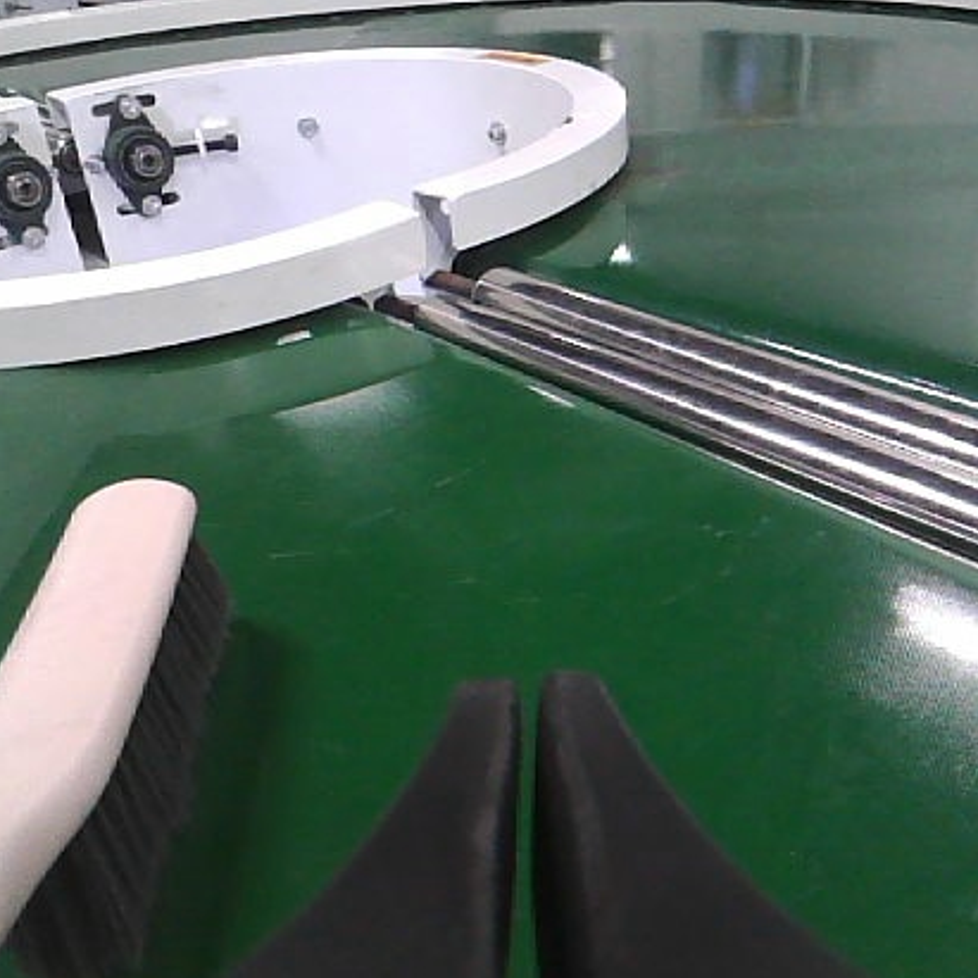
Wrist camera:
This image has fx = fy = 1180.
Input: Robot: what's my move to the broom near [65, 784] in my own frame, on all axes?
[A] 9.5 cm to the right / 8.0 cm up / 10.8 cm forward
[B] 9.5 cm to the left / 8.0 cm down / 10.8 cm forward
[C] 9.5 cm to the right / 8.0 cm down / 10.8 cm forward
[D] 9.5 cm to the left / 8.0 cm up / 10.8 cm forward
Output: B
